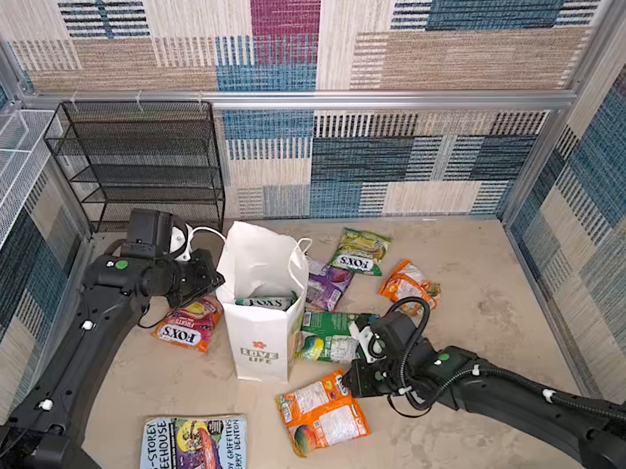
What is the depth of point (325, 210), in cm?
126.4
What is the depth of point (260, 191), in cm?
120.3
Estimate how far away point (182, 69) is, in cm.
93.2
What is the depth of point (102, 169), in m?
1.120
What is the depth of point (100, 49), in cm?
88.9
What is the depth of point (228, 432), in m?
0.838
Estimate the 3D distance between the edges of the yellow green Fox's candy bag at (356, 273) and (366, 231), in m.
0.140
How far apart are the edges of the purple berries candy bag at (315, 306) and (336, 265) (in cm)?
12.3
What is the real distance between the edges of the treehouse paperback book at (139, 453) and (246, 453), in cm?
19.7
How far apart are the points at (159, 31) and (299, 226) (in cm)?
59.2
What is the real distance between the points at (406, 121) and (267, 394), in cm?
71.6
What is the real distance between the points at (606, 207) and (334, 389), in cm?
67.6
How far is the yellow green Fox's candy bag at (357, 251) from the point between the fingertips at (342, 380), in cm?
37.8
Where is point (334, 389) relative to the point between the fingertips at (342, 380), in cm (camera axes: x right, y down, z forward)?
-1.7, 1.8, 0.2
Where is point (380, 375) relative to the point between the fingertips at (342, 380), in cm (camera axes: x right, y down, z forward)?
4.7, -4.1, -12.2
